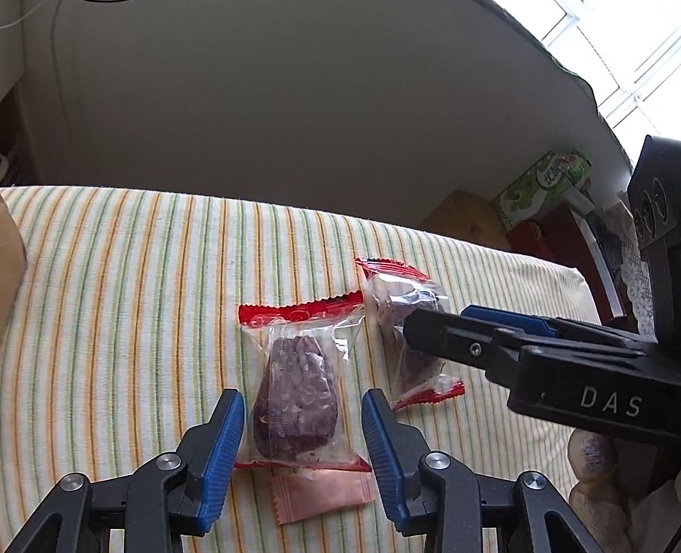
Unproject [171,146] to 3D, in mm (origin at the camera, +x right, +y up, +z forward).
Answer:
(-304, 252, 536)

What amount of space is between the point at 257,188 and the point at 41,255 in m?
0.61

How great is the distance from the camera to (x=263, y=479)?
0.12 meters

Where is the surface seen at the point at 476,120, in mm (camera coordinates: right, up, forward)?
(285, 326, 603)

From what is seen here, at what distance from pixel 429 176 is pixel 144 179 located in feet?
2.07

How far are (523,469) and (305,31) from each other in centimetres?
56.9

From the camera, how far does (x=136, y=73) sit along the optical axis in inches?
14.95

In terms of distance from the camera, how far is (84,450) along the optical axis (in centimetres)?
8.9

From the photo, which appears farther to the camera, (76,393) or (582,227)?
(582,227)

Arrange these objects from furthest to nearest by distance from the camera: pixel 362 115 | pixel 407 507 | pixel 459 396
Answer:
pixel 362 115 > pixel 459 396 > pixel 407 507

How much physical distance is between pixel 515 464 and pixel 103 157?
0.75 metres

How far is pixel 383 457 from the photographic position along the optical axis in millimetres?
79

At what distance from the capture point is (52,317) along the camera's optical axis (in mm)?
105

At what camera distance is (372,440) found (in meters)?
0.09

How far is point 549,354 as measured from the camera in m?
0.08

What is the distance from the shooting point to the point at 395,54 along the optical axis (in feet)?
1.50

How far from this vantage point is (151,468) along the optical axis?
0.201 feet

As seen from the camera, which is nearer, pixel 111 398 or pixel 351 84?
pixel 111 398

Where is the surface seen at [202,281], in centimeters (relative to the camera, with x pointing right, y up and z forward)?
(-6.4, -0.2, 14.7)

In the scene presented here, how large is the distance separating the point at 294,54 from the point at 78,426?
0.53 meters

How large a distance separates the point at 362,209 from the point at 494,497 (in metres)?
0.80

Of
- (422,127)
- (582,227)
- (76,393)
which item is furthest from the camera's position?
(582,227)

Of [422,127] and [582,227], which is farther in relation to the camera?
[582,227]
